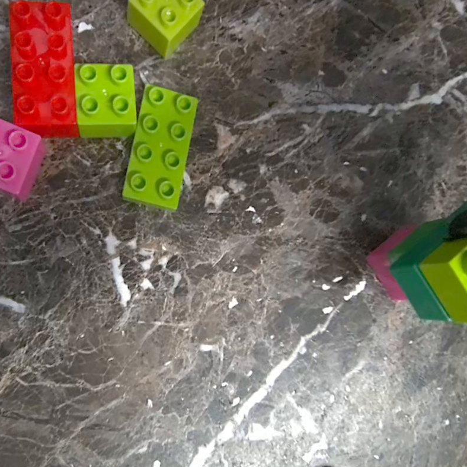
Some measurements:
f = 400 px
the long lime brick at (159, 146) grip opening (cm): 3.1
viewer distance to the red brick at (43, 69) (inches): 8.2
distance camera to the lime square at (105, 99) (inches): 8.4
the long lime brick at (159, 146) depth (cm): 22.7
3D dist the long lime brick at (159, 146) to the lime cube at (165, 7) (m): 0.071
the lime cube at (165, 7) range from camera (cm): 22.1
